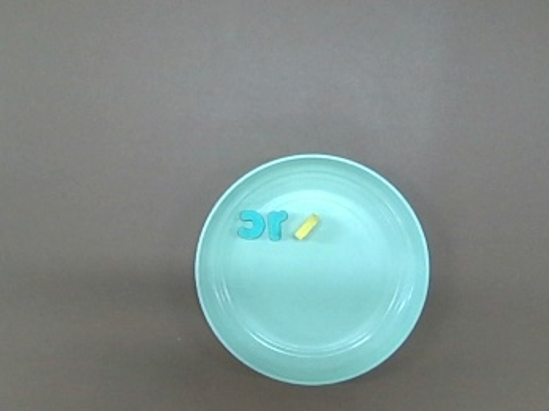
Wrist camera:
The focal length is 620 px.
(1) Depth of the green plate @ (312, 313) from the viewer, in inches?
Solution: I'd say 21.3 in.
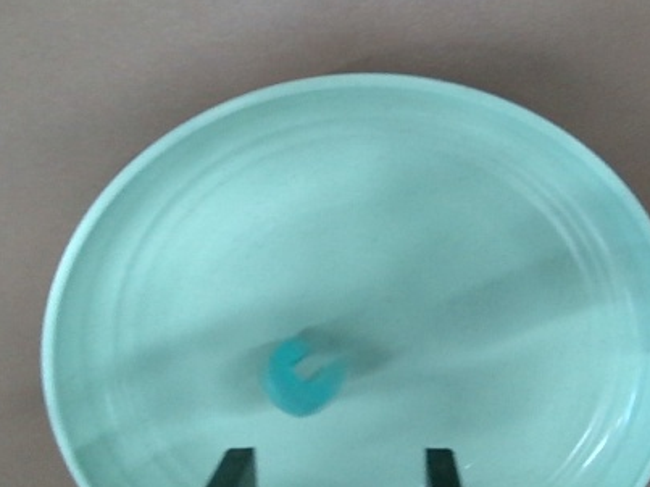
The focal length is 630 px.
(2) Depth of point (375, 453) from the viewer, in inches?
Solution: I'd say 8.8 in.
